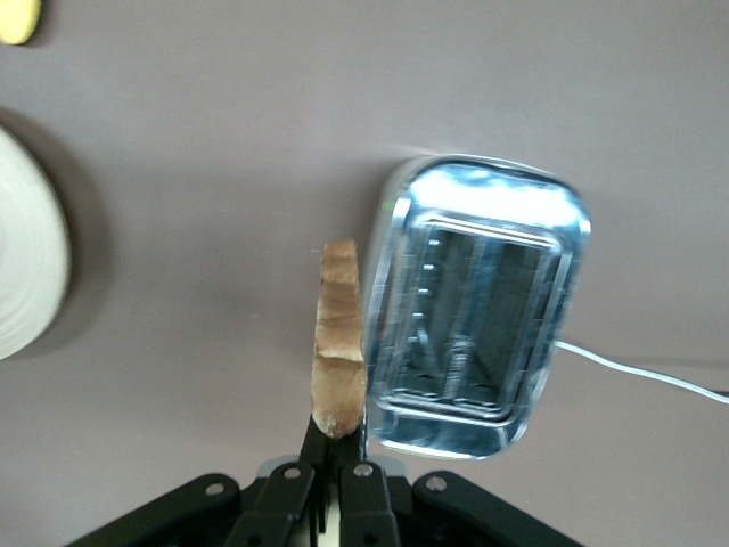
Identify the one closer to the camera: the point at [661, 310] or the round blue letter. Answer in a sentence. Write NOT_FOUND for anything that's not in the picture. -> NOT_FOUND
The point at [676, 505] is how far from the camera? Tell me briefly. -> Estimated at 61 cm.
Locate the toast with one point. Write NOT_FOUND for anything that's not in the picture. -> [340, 340]
